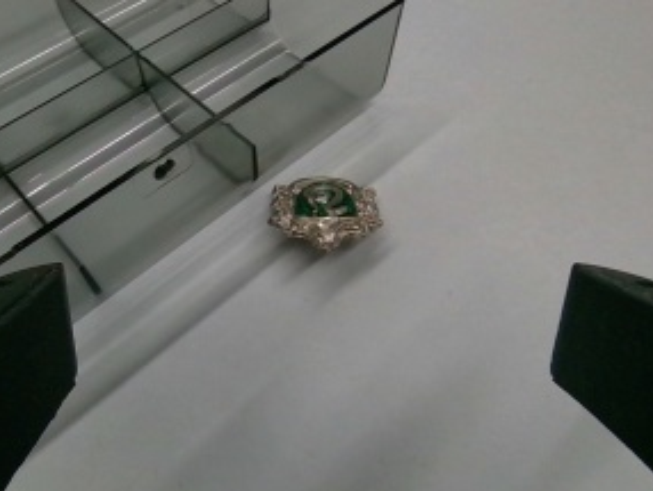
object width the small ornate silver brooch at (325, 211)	0.03m
